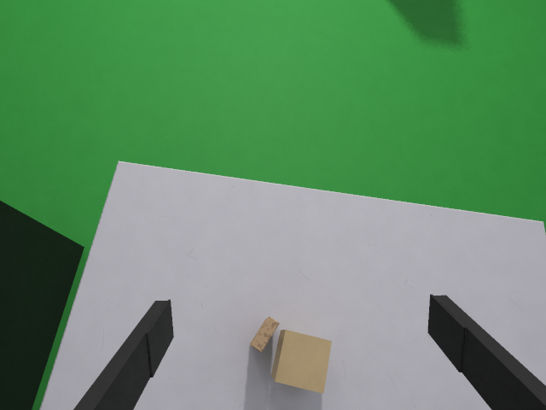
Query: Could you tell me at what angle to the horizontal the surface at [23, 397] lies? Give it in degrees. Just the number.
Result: 90
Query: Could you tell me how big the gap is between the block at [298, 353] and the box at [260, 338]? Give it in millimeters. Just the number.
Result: 8
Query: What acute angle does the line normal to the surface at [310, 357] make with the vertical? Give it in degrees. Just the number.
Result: 0
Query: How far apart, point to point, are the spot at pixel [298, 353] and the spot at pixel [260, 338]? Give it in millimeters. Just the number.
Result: 39
